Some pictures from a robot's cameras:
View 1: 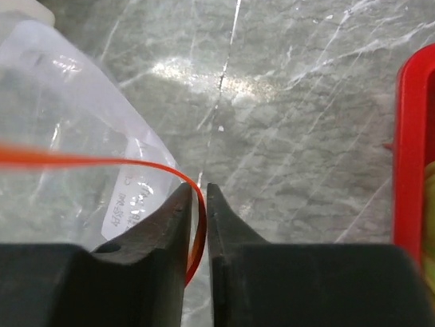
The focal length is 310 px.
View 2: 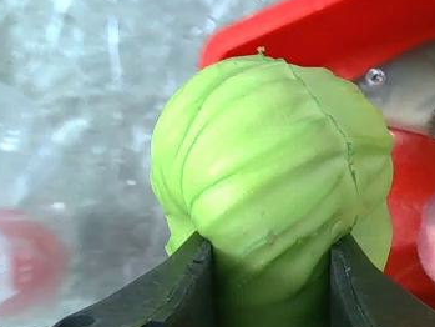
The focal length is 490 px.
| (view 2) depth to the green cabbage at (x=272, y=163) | 12 centimeters |
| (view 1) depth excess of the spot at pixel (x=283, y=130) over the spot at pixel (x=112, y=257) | 21 centimeters |
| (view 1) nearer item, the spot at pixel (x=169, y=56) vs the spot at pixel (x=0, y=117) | The spot at pixel (x=169, y=56) |
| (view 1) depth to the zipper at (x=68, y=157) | 34 centimeters |
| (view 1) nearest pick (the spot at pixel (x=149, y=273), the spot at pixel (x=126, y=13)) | The spot at pixel (x=149, y=273) |
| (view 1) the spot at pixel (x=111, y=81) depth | 32 centimeters |
